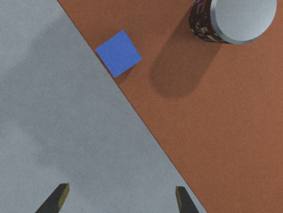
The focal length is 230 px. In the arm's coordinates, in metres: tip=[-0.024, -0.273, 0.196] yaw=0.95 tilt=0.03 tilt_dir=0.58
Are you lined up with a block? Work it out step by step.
Block: pixel (119, 53)
Going straight down, the gripper lands at: (129, 96)
Offset right in the picture: about -0.015 m
Offset up in the picture: about 0.073 m
Picture right, in the arm's axes = (cos(yaw), sin(yaw)) = (cos(0.95), sin(0.95)) = (0.582, 0.813)
Picture up, in the arm's axes = (-sin(yaw), cos(yaw)) = (-0.813, 0.582)
Move = offset right * picture right + offset up * picture up = -0.015 * (0.582, 0.813) + 0.073 * (-0.813, 0.582) = (-0.068, 0.030) m
Goal = tip + move = (-0.024, -0.273) + (-0.068, 0.030) = (-0.092, -0.243) m
Length of the move = sqrt((-0.068)^2 + 0.030^2) = 0.074 m
Lined up (within 0.02 m)? 0.074 >= 0.02, so no
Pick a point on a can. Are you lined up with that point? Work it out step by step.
Can: pixel (231, 20)
Going straight down, the gripper lands at: (129, 96)
Offset right in the picture: about 0.110 m
Offset up in the picture: about 0.116 m
Picture right, in the arm's axes = (cos(yaw), sin(yaw)) = (cos(0.95), sin(0.95)) = (0.582, 0.813)
Picture up, in the arm's axes = (-sin(yaw), cos(yaw)) = (-0.813, 0.582)
Move = offset right * picture right + offset up * picture up = 0.110 * (0.582, 0.813) + 0.116 * (-0.813, 0.582) = (-0.030, 0.157) m
Goal = tip + move = (-0.024, -0.273) + (-0.030, 0.157) = (-0.054, -0.116) m
Length of the move = sqrt((-0.030)^2 + 0.157^2) = 0.160 m
Lined up (within 0.02 m)? 0.160 >= 0.02, so no
